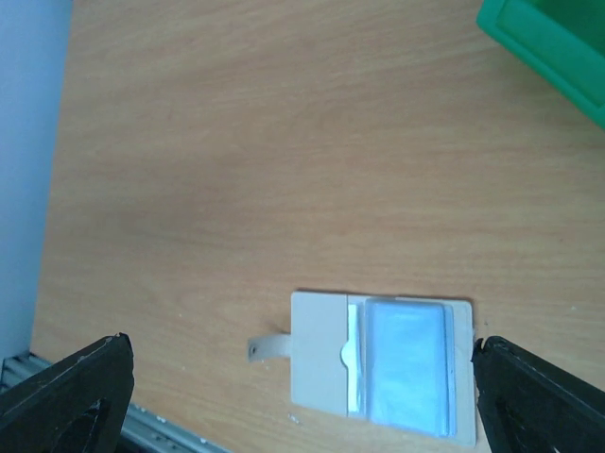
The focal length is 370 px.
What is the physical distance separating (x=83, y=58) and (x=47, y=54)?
5.38 inches

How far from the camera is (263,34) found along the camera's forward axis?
41.1 cm

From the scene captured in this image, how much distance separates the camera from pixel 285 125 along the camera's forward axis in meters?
0.382

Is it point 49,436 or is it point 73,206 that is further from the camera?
point 73,206

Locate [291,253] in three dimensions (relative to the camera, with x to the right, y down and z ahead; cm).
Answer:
(-0.8, 2.9, 36.4)

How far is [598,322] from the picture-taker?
23.6 centimetres

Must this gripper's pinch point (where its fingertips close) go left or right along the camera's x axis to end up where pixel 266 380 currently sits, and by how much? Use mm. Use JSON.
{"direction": "left", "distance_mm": 34}

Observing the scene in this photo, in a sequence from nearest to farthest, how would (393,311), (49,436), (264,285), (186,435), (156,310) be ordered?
(49,436), (393,311), (264,285), (186,435), (156,310)

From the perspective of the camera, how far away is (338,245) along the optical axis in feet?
1.109

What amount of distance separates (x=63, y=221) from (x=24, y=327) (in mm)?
242

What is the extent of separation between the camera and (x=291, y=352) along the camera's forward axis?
0.349 metres

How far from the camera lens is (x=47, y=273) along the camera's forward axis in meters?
0.618

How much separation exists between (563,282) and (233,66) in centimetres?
38.5

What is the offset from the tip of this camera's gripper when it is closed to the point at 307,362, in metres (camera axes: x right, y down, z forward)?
(0.007, 0.093, 0.244)

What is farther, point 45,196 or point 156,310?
point 45,196

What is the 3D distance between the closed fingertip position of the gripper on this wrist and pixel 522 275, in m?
0.227

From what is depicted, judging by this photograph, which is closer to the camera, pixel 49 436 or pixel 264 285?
pixel 49 436

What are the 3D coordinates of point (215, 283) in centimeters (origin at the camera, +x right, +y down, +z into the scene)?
(-9.4, 6.7, 41.4)

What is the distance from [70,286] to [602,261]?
0.654 metres

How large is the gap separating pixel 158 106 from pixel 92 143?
16.2cm

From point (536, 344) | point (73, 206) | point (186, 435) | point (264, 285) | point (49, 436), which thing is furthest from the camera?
point (73, 206)

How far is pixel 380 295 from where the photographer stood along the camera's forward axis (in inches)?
12.36

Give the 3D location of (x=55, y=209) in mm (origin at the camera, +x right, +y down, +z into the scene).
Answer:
(-415, -24, 624)

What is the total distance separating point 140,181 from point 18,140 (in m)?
0.340

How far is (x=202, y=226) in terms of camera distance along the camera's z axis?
1.420 feet

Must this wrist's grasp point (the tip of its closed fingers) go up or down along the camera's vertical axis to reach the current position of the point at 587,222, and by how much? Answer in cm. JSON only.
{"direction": "up", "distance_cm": 3.5}

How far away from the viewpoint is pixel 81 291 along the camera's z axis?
557 millimetres
